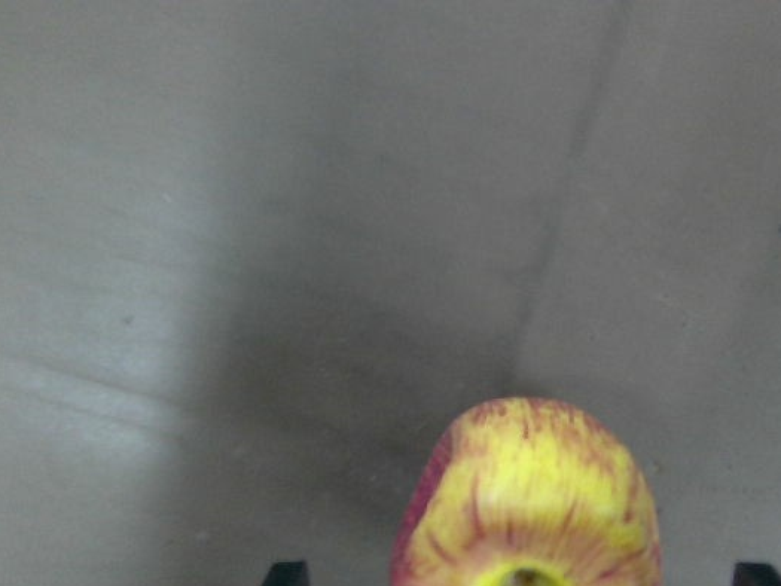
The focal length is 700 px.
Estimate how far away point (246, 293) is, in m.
0.192
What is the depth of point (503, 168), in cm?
18.4
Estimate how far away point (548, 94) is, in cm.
18.0
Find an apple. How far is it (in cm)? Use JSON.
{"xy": [525, 556], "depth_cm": 14.2}
